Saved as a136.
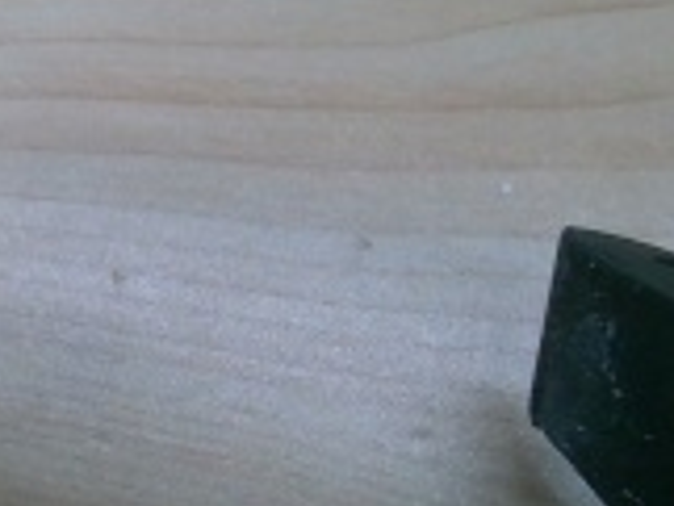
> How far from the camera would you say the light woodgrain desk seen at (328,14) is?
14.6cm
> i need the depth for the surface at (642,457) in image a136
8.7cm
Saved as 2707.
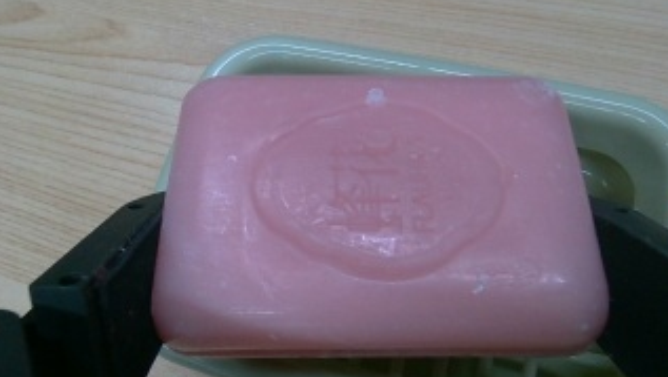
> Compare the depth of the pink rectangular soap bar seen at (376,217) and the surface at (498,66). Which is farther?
the surface at (498,66)
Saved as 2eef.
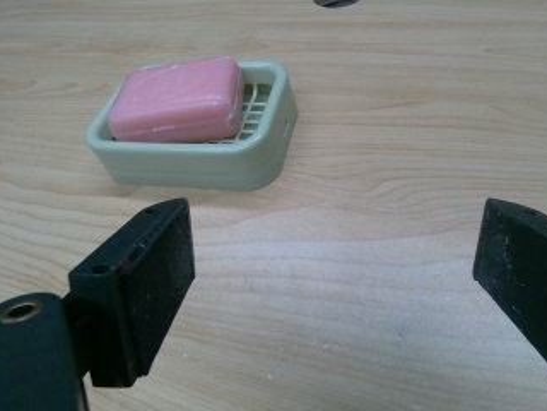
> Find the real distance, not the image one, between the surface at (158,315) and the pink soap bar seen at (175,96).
17.0cm
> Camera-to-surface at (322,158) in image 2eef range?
23.0cm
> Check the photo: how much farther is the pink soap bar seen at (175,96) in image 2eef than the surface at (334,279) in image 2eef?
4.1cm
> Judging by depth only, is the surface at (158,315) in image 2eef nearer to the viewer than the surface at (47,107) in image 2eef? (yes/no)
yes
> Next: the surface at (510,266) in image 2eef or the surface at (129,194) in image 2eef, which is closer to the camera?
the surface at (510,266) in image 2eef
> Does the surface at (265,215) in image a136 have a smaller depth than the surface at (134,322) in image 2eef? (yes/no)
no
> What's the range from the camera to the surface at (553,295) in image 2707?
6.7cm
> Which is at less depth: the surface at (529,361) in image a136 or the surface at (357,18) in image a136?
the surface at (529,361) in image a136
